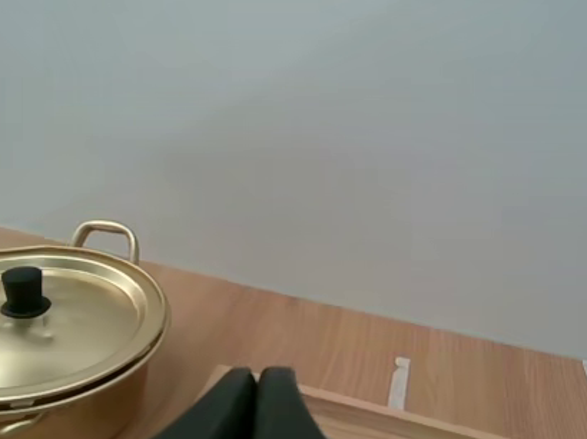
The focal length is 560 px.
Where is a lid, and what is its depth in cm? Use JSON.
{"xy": [27, 323], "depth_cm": 32.6}
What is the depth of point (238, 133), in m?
0.479
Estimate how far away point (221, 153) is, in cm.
49.1
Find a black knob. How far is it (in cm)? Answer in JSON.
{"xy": [22, 280], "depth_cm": 32.3}
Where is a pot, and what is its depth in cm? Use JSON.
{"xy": [15, 351], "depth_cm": 30.7}
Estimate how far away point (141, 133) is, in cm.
50.0
